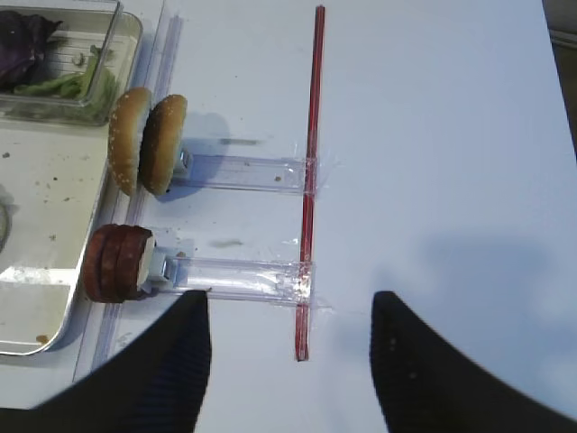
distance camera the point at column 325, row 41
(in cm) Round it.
51
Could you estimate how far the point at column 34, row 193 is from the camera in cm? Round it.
43
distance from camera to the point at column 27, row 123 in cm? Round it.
46
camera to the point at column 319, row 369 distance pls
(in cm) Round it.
37
